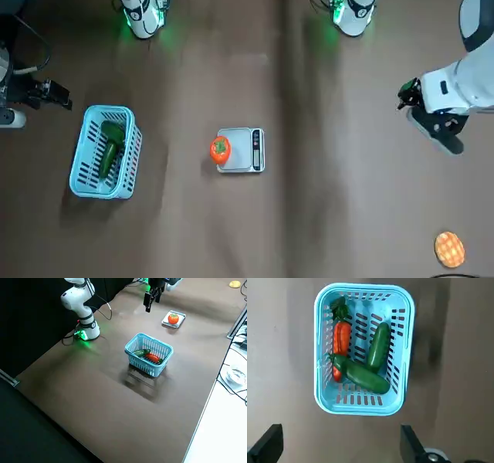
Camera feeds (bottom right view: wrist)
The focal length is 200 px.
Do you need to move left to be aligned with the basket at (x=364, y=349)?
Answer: Nope.
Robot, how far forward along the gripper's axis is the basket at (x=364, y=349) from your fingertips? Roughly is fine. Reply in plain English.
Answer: In the pointing direction, the distance still to close between the jaws and the basket at (x=364, y=349) is 41 centimeters.
